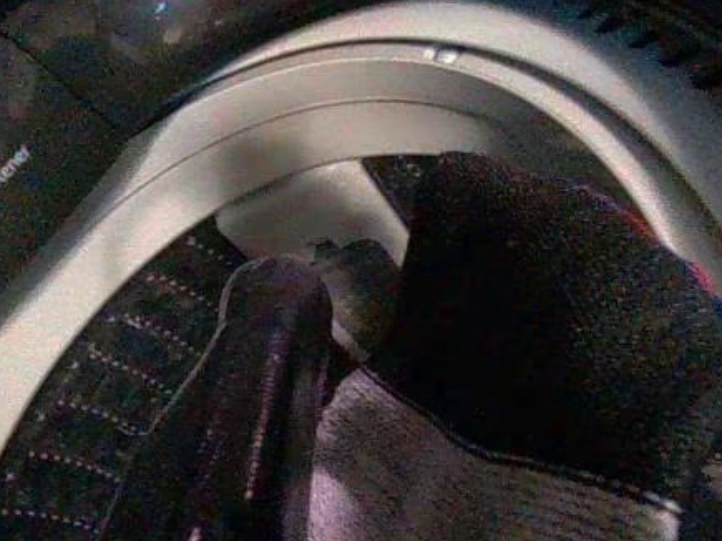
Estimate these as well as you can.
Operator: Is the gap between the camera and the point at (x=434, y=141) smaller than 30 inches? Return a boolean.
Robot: true
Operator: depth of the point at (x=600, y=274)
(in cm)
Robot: 6.9 centimeters
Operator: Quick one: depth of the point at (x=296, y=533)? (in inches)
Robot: 2.7 inches
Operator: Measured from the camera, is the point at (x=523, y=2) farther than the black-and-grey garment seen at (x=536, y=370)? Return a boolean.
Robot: true
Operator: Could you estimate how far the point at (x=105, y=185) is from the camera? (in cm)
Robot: 38.0 centimeters
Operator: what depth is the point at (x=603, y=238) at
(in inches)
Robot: 2.8 inches
